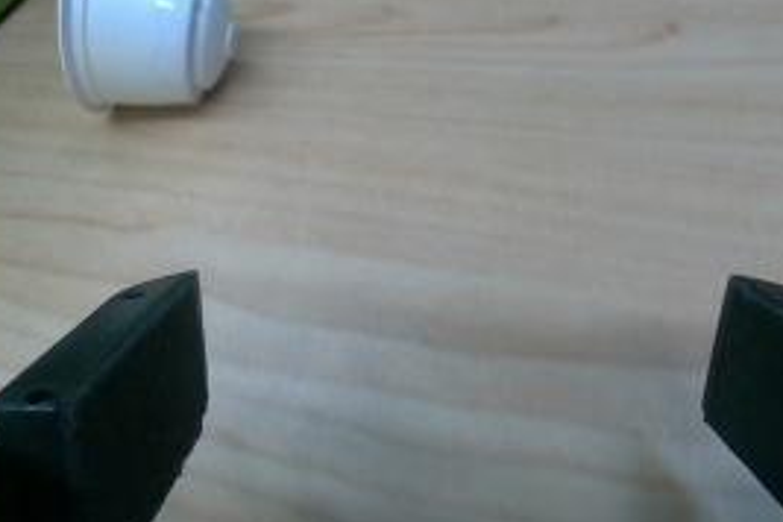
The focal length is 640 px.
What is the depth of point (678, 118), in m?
0.157
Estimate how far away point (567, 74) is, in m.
0.172
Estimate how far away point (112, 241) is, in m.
0.155
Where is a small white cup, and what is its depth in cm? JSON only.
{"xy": [145, 10], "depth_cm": 15.1}
